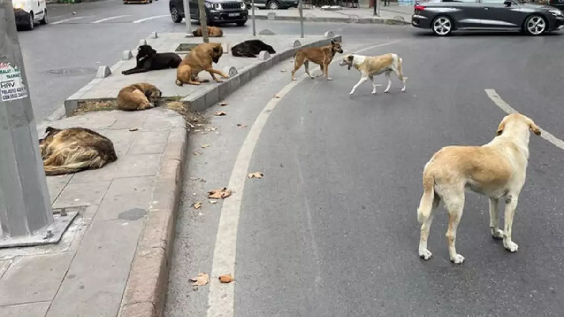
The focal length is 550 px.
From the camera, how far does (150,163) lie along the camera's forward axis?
5531 millimetres

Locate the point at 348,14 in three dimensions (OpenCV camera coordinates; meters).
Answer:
(3.30, -7.17, 27.19)

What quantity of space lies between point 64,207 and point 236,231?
140cm

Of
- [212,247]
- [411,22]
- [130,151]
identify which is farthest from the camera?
[411,22]

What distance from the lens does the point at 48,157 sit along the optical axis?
5.46m

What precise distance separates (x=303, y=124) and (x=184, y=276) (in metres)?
4.11

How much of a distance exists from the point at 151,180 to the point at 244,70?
6.27 m

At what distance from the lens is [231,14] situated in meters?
22.7

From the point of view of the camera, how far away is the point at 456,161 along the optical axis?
3.59 meters

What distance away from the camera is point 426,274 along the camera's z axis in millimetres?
3717

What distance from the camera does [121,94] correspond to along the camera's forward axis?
7.75m

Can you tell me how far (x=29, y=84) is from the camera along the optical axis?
1084 centimetres

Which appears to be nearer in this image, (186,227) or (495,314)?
(495,314)

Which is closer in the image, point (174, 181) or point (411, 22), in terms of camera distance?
point (174, 181)

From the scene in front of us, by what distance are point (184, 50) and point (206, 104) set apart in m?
5.89

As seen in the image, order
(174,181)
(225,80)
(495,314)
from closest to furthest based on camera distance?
(495,314), (174,181), (225,80)

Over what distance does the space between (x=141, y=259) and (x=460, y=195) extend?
84.0 inches

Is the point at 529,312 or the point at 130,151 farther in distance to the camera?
the point at 130,151

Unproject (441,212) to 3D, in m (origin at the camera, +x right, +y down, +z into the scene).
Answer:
(1.36, 0.46, 4.66)

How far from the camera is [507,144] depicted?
384 centimetres

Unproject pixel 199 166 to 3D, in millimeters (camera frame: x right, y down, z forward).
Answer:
(-906, 82, 5977)

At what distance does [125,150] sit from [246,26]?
61.0ft

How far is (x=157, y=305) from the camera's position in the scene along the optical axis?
10.5 feet
